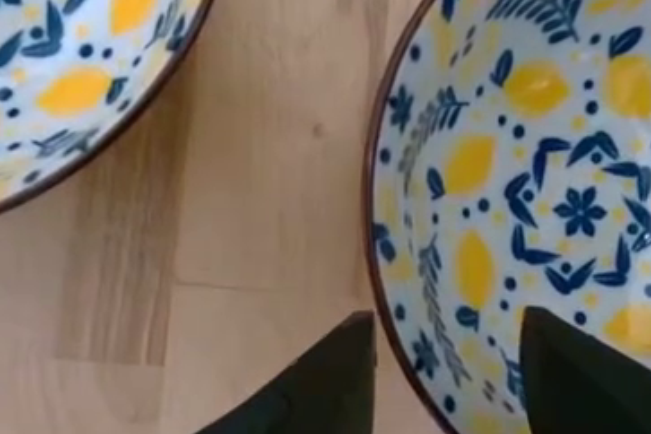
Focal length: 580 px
the bowl located at [8, 17] offset from fingertips along pointing direction:
6.1cm
sideways offset of the bowl located at [8, 17] from fingertips:
left 10.8cm
up/down move to align with the bowl located at [8, 17] (tool frame):
up 5.5cm
